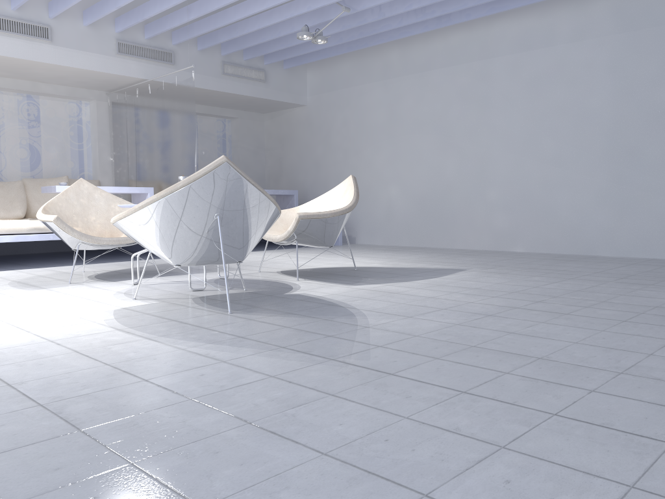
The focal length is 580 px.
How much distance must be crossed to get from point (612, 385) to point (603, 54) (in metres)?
4.91

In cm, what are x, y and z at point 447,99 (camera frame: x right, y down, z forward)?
(136, -177, 680)

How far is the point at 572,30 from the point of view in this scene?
5752mm

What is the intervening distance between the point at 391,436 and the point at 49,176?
6.96 metres

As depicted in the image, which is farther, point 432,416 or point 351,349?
point 351,349

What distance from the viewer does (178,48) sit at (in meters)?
6.93

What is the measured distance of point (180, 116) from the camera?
6131 millimetres

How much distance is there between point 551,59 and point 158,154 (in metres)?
4.37

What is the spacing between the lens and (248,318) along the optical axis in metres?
2.65

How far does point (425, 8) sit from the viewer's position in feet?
19.7

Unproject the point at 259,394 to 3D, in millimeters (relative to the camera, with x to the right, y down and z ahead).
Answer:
(-198, 393, 1561)

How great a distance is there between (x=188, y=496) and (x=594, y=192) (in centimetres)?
557

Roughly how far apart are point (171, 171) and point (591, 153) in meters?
4.40

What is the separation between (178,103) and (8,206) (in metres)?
2.22

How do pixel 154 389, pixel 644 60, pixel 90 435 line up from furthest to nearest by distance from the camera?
pixel 644 60, pixel 154 389, pixel 90 435

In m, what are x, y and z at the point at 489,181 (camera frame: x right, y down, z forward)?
(1.77, -0.76, 6.48)

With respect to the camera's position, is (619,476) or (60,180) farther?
(60,180)

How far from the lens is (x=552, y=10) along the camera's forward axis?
5882mm

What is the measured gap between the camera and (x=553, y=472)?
1091 mm

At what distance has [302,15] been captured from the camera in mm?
6281

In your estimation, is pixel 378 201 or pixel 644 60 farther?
pixel 378 201

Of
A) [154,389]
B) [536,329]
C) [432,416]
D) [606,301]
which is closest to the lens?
[432,416]

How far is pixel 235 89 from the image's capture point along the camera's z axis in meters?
7.54
